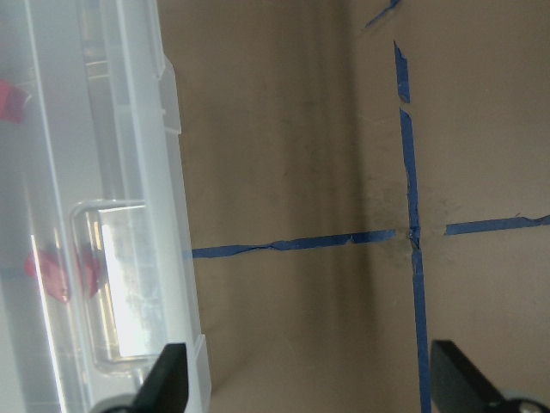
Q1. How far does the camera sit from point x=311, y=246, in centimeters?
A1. Approx. 37.2 centimeters

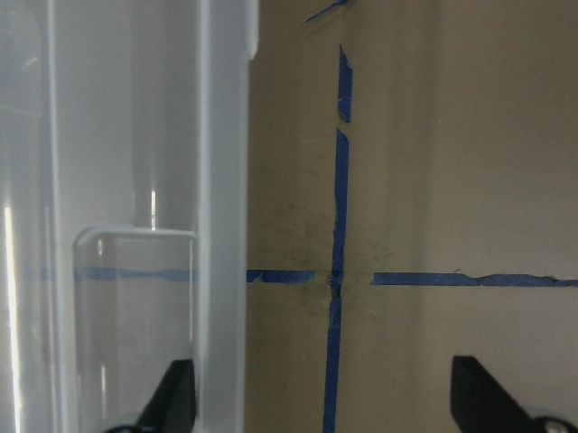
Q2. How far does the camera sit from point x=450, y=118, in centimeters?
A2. Approx. 31.5 centimeters

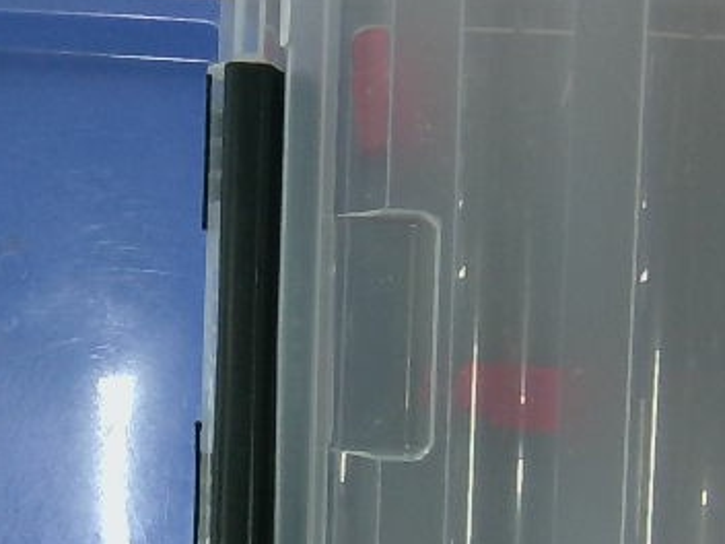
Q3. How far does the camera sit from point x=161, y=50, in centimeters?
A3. Approx. 49.3 centimeters

